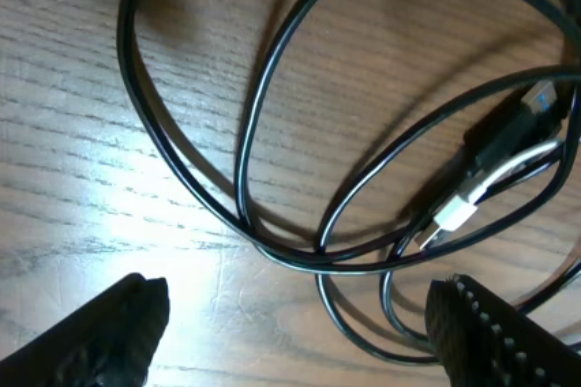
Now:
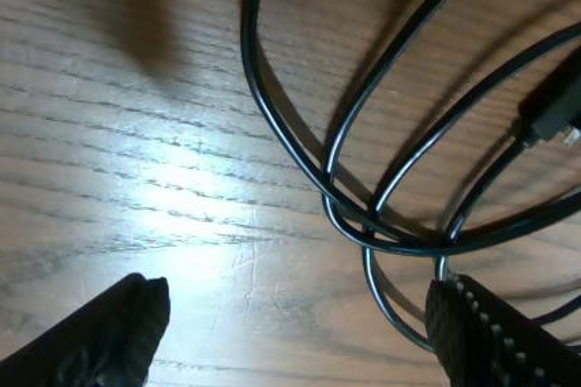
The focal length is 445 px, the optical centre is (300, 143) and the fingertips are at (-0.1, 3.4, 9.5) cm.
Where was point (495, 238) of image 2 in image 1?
[441, 251]
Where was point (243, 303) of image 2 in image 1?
[209, 306]
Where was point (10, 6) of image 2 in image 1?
[9, 26]
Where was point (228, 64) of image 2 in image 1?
[205, 86]
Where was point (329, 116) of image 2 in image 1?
[294, 136]
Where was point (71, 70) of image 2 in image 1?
[61, 85]
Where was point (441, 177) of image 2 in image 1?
[392, 195]
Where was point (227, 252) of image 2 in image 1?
[195, 257]
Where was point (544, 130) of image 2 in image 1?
[486, 159]
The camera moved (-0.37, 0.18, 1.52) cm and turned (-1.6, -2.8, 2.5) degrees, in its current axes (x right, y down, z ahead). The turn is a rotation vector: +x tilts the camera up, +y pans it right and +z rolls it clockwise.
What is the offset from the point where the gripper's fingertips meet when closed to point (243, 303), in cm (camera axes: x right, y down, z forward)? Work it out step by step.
In image 1: (209, 306)
Lens distortion: small
Corrected for the turn = (209, 306) rotated by (1.6, 2.8, -2.5) degrees = (239, 294)
Disparity in y = 294 - 303 = -9 px, too small to triangulate
Depth by eye ≈ 17.4 cm
Right of the camera = (x - centre x) · depth / focal length = (243 - 300) · 17.4 / 445 = -2.2 cm
Down from the camera = (y - centre y) · depth / focal length = (303 - 143) · 17.4 / 445 = 6.3 cm
Offset = (right, down, depth) - fingertips = (-2.2, 6.3, 17.4) - (-0.1, 3.4, 9.5) = (-2.1, 2.9, 7.9) cm
Would closing now pinch that exact spot? no
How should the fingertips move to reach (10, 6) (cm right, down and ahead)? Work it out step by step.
In image 1: (9, 26)
Lens distortion: small
Corrected for the turn = (9, 26) rotated by (1.6, 2.8, -2.5) degrees = (32, 28)
Disparity in x = 32 - 10 = 22 px
Pixels from centre = 32 - 300 = -268 px
Depth = (focal length · move right - pixels from centre · move ahead) / disparity = (445 · (-0.37) - (-268) · 1.52) / 22 = (-164.65 - (-407.36)) / 22 = 242.71 / 22 = 11.0 cm
Right of the camera ≈ -7.3 cm
Down from the camera ≈ -3.5 cm
Offset = (right, down, depth) - fingertips = (-7.3, -3.5, 11.0) - (-0.1, 3.4, 9.5) = (-7.2, -6.9, 1.5) cm
Would closing now pinch that exact spot? no
